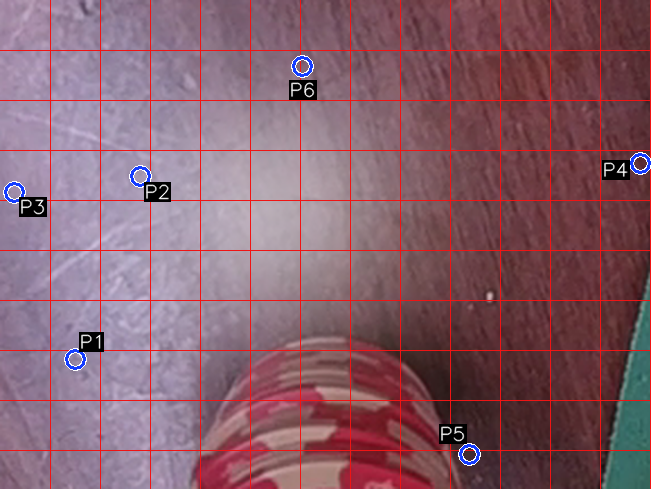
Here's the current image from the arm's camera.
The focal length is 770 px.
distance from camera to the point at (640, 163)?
125 mm
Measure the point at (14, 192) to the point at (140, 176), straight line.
25 mm
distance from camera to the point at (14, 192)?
132 mm
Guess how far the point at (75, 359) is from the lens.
136 mm
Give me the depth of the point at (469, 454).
134 mm
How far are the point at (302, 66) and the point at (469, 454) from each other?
75 mm
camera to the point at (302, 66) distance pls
126 mm
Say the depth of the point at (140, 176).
130 mm
